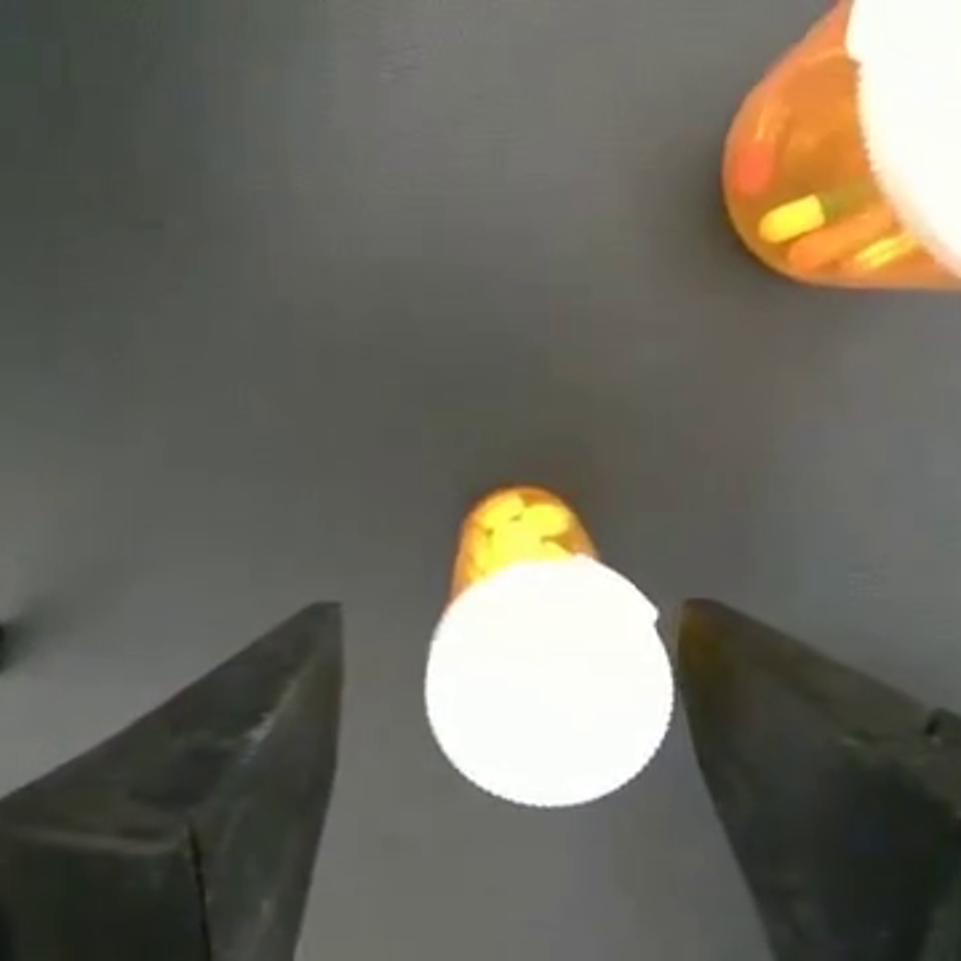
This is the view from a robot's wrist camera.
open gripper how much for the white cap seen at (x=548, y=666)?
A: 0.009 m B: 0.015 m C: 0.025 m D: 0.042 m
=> C
